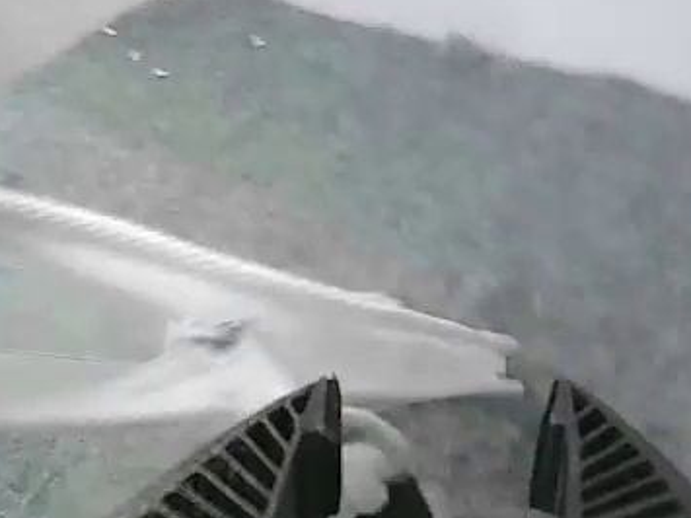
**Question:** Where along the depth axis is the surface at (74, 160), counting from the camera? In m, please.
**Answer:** Approximately 0.52 metres.

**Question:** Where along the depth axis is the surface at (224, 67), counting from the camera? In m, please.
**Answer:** Approximately 0.58 metres.

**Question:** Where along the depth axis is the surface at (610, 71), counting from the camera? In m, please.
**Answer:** Approximately 0.50 metres.

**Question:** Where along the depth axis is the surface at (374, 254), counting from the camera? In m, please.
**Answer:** Approximately 0.44 metres.

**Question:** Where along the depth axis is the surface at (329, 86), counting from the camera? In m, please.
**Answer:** Approximately 0.55 metres.

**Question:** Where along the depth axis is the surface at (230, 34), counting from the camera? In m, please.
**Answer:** Approximately 0.60 metres.

